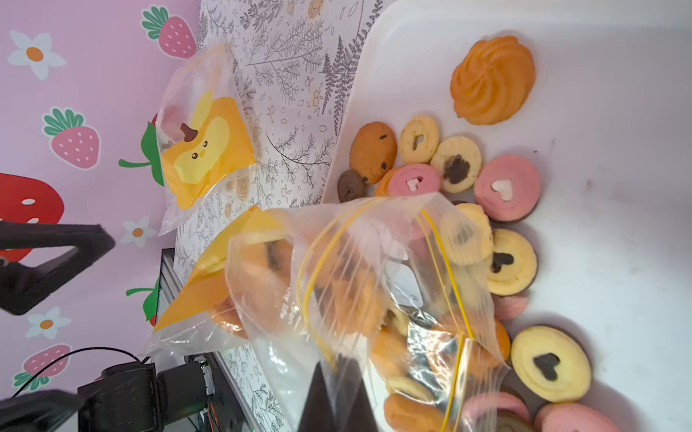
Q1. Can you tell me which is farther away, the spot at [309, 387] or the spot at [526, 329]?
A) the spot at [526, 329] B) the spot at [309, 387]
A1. A

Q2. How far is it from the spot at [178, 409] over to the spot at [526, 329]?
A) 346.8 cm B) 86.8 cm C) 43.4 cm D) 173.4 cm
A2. C

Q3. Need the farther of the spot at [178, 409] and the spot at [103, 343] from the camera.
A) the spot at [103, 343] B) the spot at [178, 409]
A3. A

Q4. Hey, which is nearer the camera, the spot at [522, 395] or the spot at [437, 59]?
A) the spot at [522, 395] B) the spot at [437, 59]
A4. A

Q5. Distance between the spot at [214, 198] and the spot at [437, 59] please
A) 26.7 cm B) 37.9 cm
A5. B

